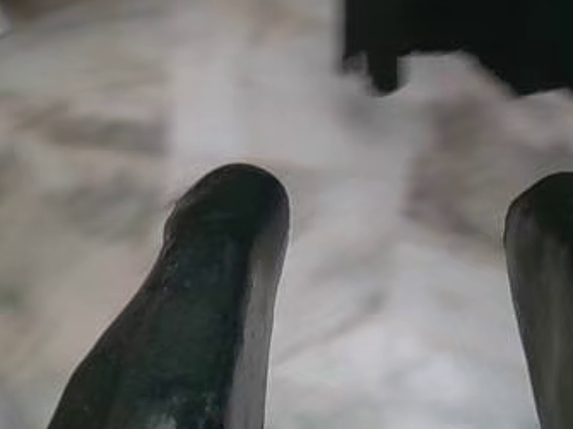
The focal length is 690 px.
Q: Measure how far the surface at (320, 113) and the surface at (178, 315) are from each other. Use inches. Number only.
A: 36.1
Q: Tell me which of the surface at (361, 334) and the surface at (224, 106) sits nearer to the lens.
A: surface at (361, 334)
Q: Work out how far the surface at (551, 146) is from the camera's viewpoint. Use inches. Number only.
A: 34.9
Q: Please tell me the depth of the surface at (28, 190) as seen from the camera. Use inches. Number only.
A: 37.5
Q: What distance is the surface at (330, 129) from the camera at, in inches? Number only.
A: 37.4
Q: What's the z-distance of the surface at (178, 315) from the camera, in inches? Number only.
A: 2.6
